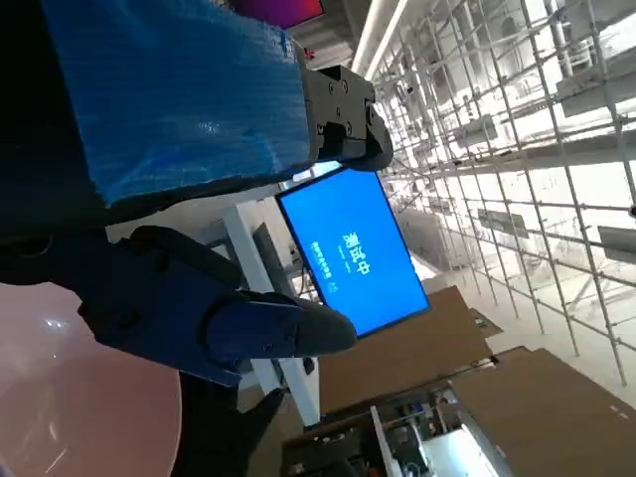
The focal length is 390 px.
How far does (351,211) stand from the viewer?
4.118 ft

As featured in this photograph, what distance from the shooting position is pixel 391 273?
1.290m

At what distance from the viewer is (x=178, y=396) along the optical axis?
0.349m

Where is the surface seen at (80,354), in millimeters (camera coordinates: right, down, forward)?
(-205, 99, 336)

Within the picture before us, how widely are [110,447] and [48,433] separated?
0.157 ft

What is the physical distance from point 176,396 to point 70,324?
0.362 ft

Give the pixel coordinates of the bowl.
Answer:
[80,397]

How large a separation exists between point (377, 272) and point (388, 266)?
0.042 metres

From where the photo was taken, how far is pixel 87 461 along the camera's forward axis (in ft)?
1.005

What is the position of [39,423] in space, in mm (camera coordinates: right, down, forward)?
(-212, 140, 295)

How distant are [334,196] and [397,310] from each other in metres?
0.435

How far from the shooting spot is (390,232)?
1279 mm

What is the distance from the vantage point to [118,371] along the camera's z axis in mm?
348

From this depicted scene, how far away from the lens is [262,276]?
3.499 ft

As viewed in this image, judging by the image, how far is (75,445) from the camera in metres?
0.309
